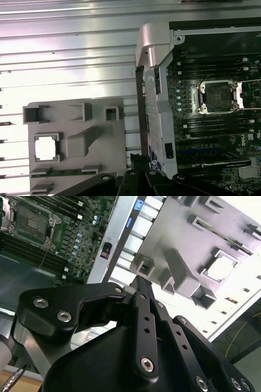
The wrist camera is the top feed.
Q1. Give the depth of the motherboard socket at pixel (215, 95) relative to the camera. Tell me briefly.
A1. The motherboard socket at pixel (215, 95) has a depth from the camera of 36.0 centimetres.

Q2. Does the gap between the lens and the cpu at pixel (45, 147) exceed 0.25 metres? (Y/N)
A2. Y

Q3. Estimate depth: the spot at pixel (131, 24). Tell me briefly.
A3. The spot at pixel (131, 24) is at a depth of 38.1 centimetres.

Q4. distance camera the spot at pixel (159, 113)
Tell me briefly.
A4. From where the picture was taken, the spot at pixel (159, 113) is about 20.8 centimetres away.

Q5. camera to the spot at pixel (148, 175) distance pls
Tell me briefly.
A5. The spot at pixel (148, 175) appears at a camera distance of 11.6 centimetres.

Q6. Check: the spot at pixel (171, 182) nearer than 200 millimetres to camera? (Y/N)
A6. Y

